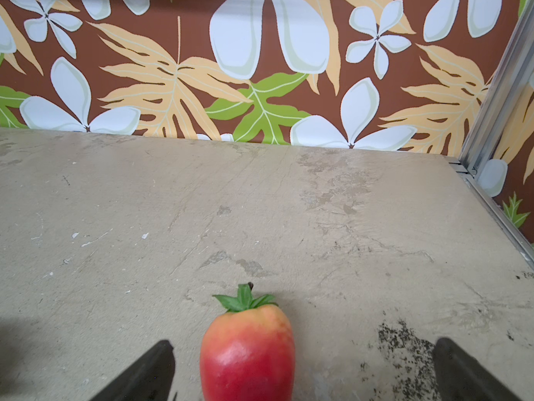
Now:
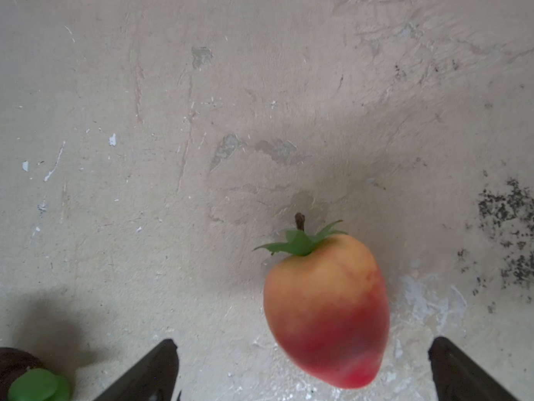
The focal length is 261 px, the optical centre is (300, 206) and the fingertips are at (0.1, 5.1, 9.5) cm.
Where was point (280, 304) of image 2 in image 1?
[214, 341]
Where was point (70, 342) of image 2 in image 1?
[2, 369]
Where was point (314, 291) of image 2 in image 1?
[243, 333]
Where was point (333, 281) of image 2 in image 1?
[259, 328]
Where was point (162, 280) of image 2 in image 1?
[122, 333]
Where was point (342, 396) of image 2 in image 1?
out of view
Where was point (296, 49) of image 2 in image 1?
[280, 220]
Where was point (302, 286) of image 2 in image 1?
[236, 328]
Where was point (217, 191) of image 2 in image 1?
[198, 281]
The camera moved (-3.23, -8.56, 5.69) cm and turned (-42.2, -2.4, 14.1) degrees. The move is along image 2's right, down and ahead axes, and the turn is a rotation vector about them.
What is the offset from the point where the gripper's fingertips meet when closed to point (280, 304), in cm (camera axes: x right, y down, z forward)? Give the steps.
In image 1: (214, 341)
Lens distortion: small
Corrected for the turn = (214, 341) rotated by (42.2, 2.4, -14.1) degrees = (243, 152)
Disparity in y = 152 - 304 = -152 px
Pixels from centre = 152 - 206 = -54 px
Depth = (focal length * move down - pixels from centre * move ahead) / disparity = (261 * (-8.56) - (-54) * 5.69) / (-152) = (-2234.16 - (-307.26)) / (-152) = -1926.9 / (-152) = 12.7 cm
Right of the camera: about -1.0 cm
Down from the camera: about 4.4 cm
From the fingertips = (right, down, depth) - fingertips = (-1.0, 4.4, 12.7) - (0.1, 5.1, 9.5) = (-1.1, -0.7, 3.2) cm
Is that point where the fingertips would close? no
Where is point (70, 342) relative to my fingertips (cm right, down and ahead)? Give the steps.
In image 1: (2, 369)
Lens distortion: small
Corrected for the turn = (2, 369) rotated by (42.2, 2.4, -14.1) degrees = (97, 209)
Disparity in y = 209 - 342 = -133 px
Pixels from centre = 209 - 206 = 3 px
Depth = (focal length * move down - pixels from centre * move ahead) / disparity = (261 * (-8.56) - 3 * 5.69) / (-133) = (-2234.16 - 17.07) / (-133) = -2251.23 / (-133) = 16.9 cm
Right of the camera: about -15.0 cm
Down from the camera: about 8.2 cm
From the fingertips = (right, down, depth) - fingertips = (-15.0, 8.2, 16.9) - (0.1, 5.1, 9.5) = (-15.1, 3.1, 7.4) cm
Is that point where the fingertips would close? no
